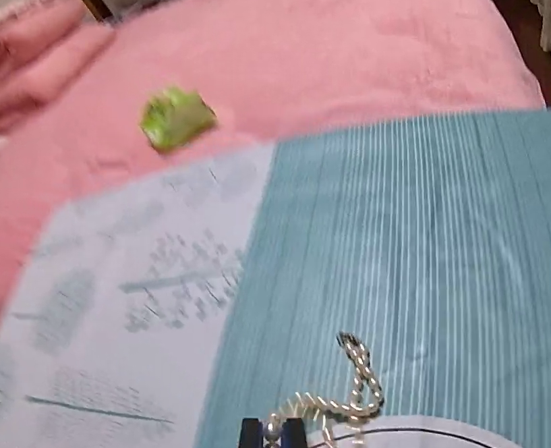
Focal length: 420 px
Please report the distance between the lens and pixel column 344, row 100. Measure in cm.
58.9 cm

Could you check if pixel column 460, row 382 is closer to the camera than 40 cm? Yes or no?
yes

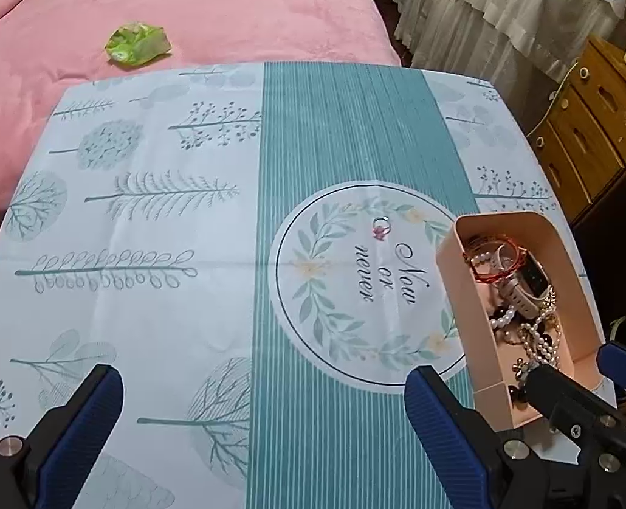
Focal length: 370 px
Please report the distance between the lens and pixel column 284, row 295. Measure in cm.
30.5 cm

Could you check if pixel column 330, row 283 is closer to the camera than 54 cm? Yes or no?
yes

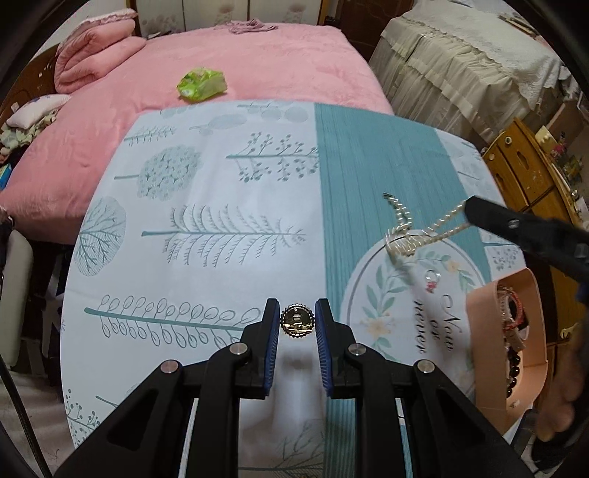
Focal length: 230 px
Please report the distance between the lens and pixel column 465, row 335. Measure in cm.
18.0 cm

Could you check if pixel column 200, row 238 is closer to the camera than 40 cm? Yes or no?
yes

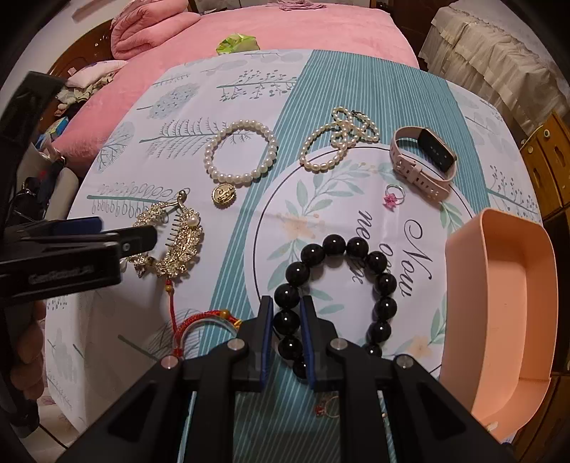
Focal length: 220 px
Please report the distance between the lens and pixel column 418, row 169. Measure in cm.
14.1 cm

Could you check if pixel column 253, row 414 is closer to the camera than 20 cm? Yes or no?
yes

